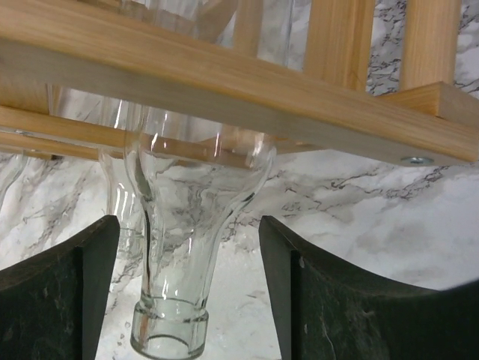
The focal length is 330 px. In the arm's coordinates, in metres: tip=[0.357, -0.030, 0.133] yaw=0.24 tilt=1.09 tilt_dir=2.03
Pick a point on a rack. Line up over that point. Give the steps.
Rack: at (40, 45)
Where the gripper would land: (190, 223)
Gap right in the image ≈ 0.025 m (measured parallel to the ground, though from here the point appears left of the landing spot)
Gap up in the image ≈ 0.022 m
Image right, in the arm's axes = (cos(yaw), sin(yaw)) = (cos(0.24), sin(0.24)) = (0.971, 0.238)
Image up, in the arm's axes = (-sin(yaw), cos(yaw)) = (-0.238, 0.971)
Move = gap right × image right + gap up × image up = 0.025 × (0.971, 0.238) + 0.022 × (-0.238, 0.971) = (0.019, 0.027) m
Goal = tip + move = (0.357, -0.030) + (0.019, 0.027) = (0.376, -0.003) m
Distance to move = √(0.019² + 0.027²) = 0.033 m
Already lined up (within 0.02 m)? 0.033 ≥ 0.02, so no
